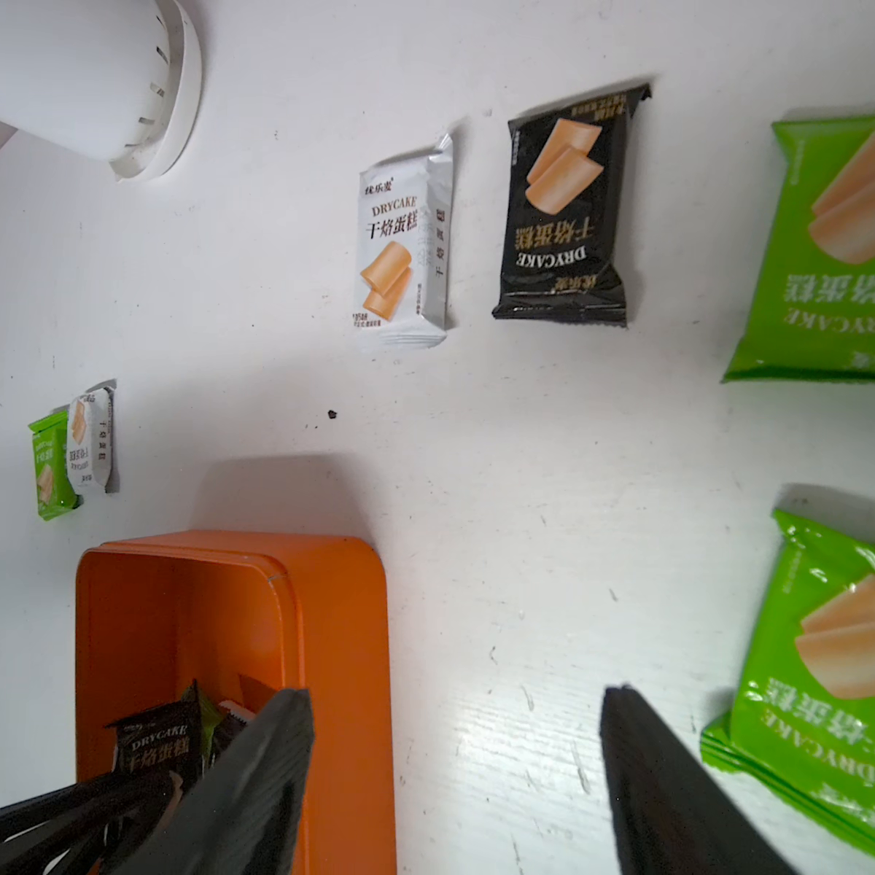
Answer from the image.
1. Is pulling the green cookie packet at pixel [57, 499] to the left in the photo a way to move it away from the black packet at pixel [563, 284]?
Yes.
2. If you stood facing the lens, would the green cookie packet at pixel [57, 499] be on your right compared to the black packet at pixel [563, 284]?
Yes.
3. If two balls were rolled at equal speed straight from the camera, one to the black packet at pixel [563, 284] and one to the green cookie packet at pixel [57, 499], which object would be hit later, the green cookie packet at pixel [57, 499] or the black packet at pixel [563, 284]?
The green cookie packet.
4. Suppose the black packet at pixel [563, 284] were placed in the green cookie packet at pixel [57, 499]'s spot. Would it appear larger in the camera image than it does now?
No.
